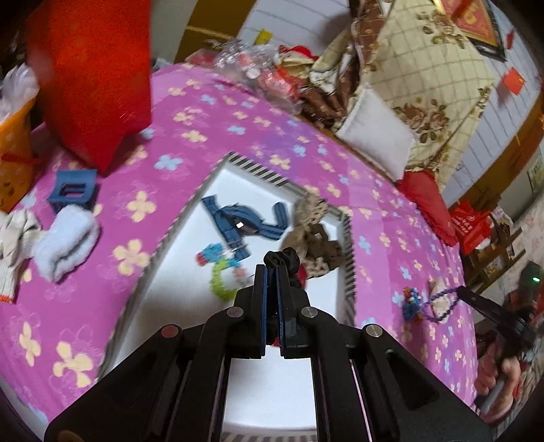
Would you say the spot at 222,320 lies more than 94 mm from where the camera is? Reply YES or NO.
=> NO
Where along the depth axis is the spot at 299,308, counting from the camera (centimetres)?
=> About 8.1 cm
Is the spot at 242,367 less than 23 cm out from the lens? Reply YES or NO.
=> YES
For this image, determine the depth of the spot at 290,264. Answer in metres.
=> About 0.126 m
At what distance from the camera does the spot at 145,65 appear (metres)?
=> About 0.155 m
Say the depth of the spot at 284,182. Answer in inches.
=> About 12.6 in
